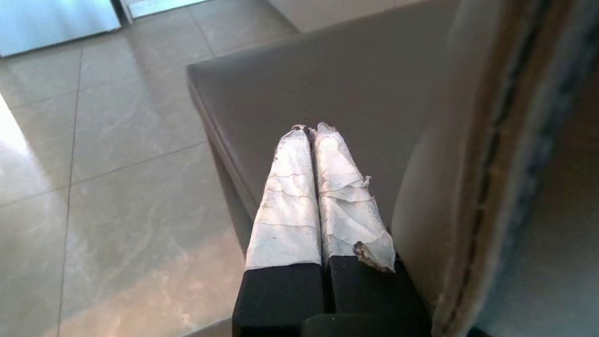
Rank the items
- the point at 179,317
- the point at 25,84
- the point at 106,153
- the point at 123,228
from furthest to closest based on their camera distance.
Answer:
the point at 25,84, the point at 106,153, the point at 123,228, the point at 179,317

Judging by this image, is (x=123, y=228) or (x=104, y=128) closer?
(x=123, y=228)

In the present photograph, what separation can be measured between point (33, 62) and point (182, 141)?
1103mm

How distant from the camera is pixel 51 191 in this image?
107.6 cm

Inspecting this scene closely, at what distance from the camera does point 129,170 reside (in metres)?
1.105

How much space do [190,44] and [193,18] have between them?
0.842ft

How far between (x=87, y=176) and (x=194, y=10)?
108.6cm

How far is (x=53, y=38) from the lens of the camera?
181.1cm

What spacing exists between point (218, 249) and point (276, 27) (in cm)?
108.6

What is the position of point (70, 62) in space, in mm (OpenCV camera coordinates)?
(-1067, -496, 1600)

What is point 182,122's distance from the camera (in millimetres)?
1233

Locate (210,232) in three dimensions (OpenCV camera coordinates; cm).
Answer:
(-23.3, 16.6, 93.1)

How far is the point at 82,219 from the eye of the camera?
0.998 metres

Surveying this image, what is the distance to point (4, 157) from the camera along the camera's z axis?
1205 millimetres

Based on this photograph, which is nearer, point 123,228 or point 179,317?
point 179,317

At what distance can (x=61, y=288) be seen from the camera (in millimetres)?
863

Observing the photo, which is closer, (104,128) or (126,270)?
(126,270)

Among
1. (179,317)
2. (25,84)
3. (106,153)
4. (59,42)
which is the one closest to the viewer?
(179,317)

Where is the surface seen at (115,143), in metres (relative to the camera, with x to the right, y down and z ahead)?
(-0.632, -0.086, 1.195)

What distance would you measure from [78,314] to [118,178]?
1.363 ft

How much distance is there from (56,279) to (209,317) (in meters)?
0.432

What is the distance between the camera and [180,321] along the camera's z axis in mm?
788

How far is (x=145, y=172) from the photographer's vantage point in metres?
1.095
